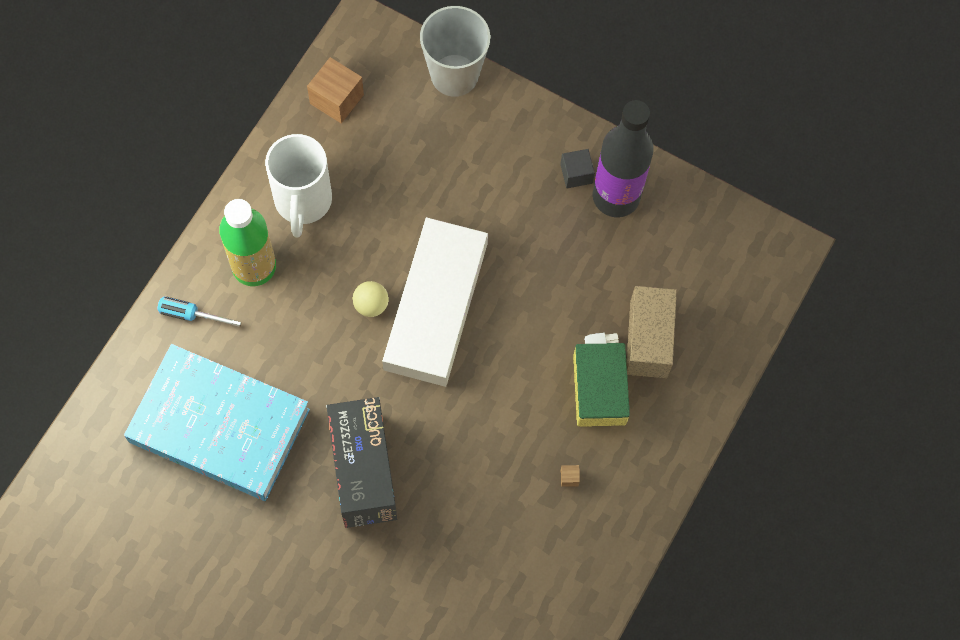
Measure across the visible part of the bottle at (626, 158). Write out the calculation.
True size ≈ 5.8 cm
Opposite edges: (601, 152), (649, 164)
Size in pixels = √((649 - 601)² + (164 - 152)²) = 49 px
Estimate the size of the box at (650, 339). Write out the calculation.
True size ≈ 10.5 cm
Opposite edges: (648, 376), (654, 288)
Size in pixels = √((654 - 648)² + (376 - 288)²) = 88 px
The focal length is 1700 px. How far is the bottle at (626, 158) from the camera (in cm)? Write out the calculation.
Depth = focal length × true size / size in pixels = 1700 × 5.8 / 49 = 201.2 cm
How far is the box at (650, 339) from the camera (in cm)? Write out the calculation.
Depth = focal length × true size / size in pixels = 1700 × 10.5 / 88 = 202.8 cm
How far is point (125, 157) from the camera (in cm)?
304.4
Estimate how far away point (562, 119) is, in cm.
213.9
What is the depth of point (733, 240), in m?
2.090
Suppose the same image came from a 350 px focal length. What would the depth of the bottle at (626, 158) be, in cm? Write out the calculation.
Depth = focal length × true size / size in pixels = 350 × 5.8 / 49 = 41.4 cm
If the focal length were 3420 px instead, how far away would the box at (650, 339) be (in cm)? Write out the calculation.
Depth = focal length × true size / size in pixels = 3420 × 10.5 / 88 = 408.1 cm
